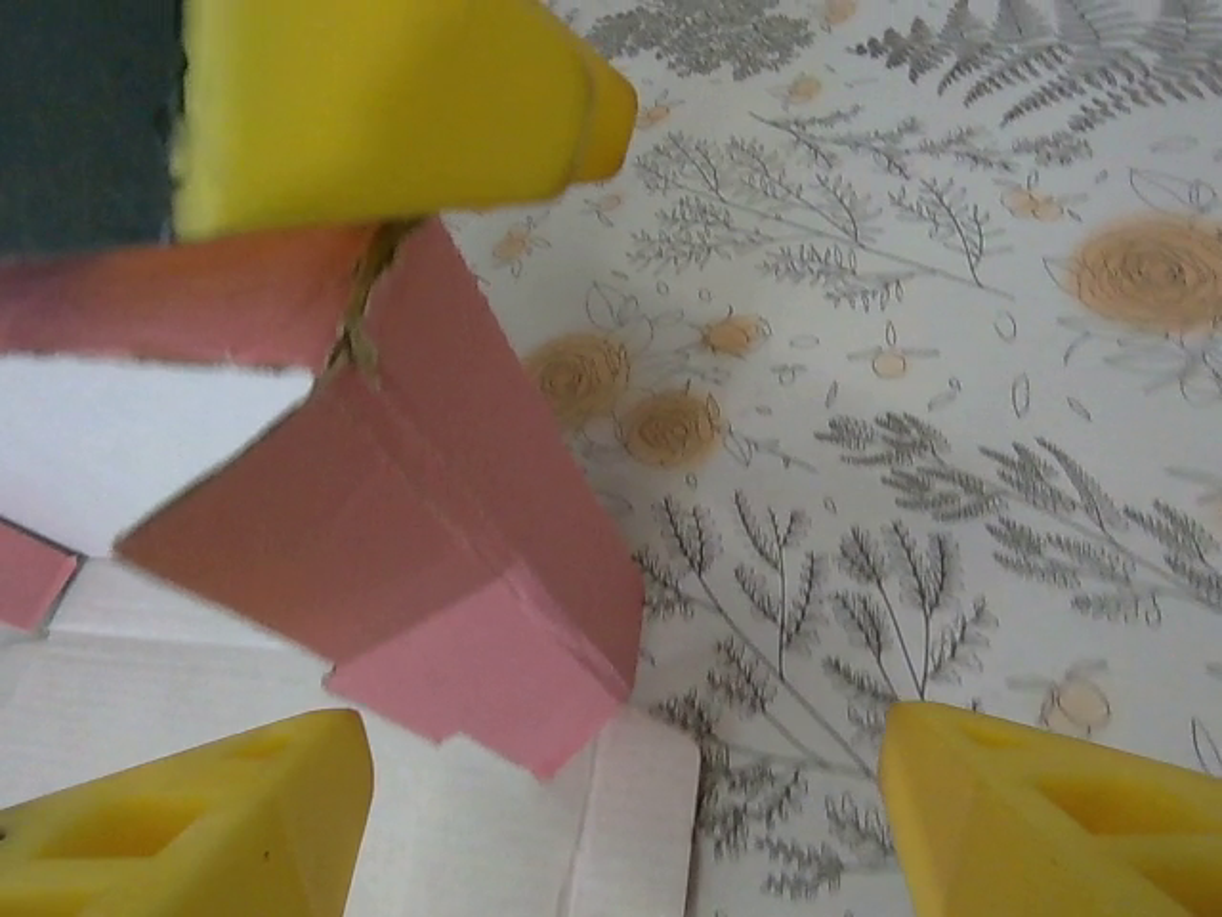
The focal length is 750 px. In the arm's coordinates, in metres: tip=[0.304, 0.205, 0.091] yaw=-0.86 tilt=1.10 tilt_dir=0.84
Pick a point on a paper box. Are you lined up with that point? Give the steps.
Paper box: at (401, 516)
Going straight down, the gripper lands at: (717, 850)
Offset right in the image ≈ -0.023 m
Offset up in the image ≈ 0.022 m
Image right, in the arm's axes = (cos(yaw), sin(yaw)) = (cos(-0.86), sin(-0.86)) = (0.652, -0.758)
Image up, in the arm's axes = (-sin(yaw), cos(yaw)) = (0.758, 0.652)
Move = offset right * image right + offset up * image up = -0.023 * (0.652, -0.758) + 0.022 * (0.758, 0.652) = (0.002, 0.032) m
Target = tip + move = (0.304, 0.205) + (0.002, 0.032) = (0.306, 0.237) m
Distance to move = sqrt(0.002^2 + 0.032^2) = 0.032 m
Lined up (within 0.02 m)? 0.032 >= 0.02, so no
